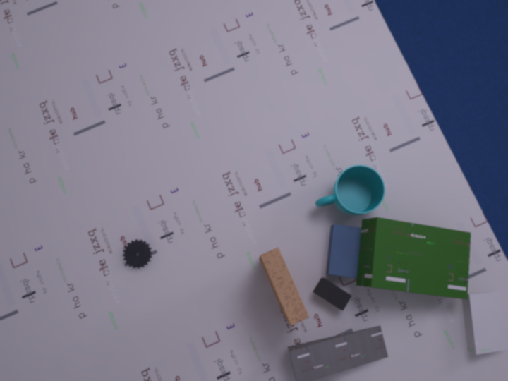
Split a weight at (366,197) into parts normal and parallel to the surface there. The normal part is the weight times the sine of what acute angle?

90 degrees

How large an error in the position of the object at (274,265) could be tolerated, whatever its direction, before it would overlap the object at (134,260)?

16.1 centimeters

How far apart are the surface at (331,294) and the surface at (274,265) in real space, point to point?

14.4 centimeters

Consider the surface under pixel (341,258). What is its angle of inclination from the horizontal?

0 degrees

